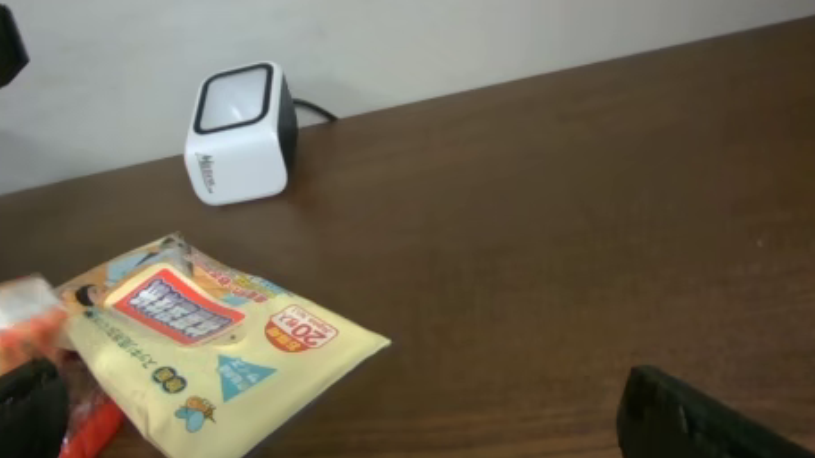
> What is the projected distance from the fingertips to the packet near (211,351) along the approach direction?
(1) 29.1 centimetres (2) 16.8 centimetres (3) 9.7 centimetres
2
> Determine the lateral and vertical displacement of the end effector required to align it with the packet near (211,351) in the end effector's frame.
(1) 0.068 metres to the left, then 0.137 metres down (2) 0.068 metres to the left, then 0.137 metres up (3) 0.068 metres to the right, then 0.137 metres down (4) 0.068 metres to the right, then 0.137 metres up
1
